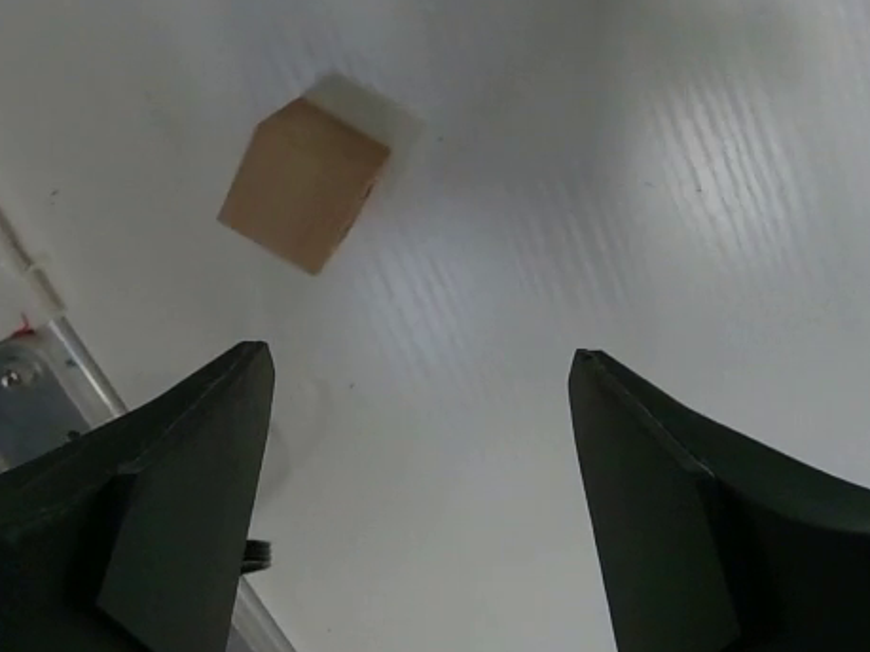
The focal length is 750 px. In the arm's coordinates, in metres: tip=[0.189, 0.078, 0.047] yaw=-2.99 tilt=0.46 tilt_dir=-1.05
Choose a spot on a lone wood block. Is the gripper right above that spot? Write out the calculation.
Lone wood block: pixel (304, 186)
Going straight down, the gripper lands at: (457, 245)
Offset right in the image ≈ -0.033 m
Offset up in the image ≈ 0.025 m
Image right, in the arm's axes = (cos(yaw), sin(yaw)) = (cos(-2.99), sin(-2.99)) = (-0.989, -0.151)
Image up, in the arm's axes = (-sin(yaw), cos(yaw)) = (0.151, -0.989)
Move = offset right × image right + offset up × image up = -0.033 × (-0.989, -0.151) + 0.025 × (0.151, -0.989) = (0.036, -0.020) m
Goal = tip + move = (0.189, 0.078) + (0.036, -0.020) = (0.225, 0.058) m
Distance to move = √(0.036² + (-0.020)²) = 0.041 m
Lined up (within 0.02 m)? 0.041 ≥ 0.02, so no
